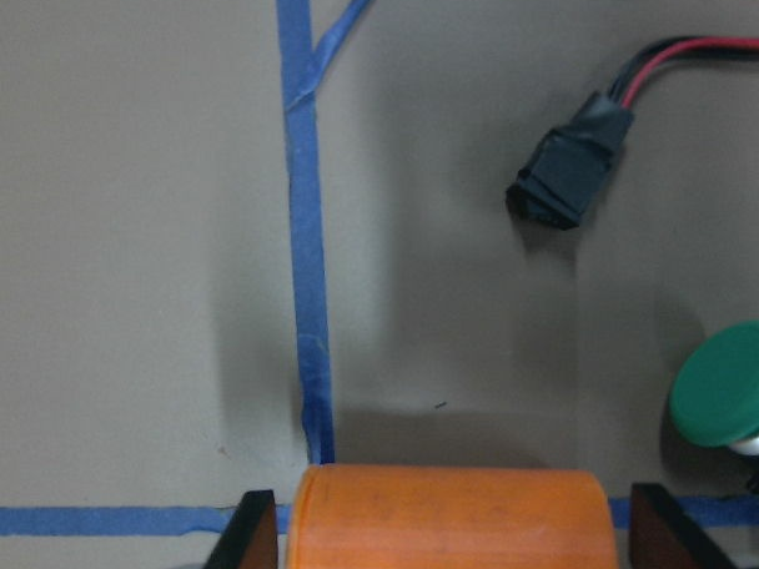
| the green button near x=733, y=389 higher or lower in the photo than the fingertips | higher |
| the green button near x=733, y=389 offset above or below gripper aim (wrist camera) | 0.034 m up |
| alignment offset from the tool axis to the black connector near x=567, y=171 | 0.032 m right; 0.090 m up |
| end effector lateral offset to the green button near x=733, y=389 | 0.072 m right |
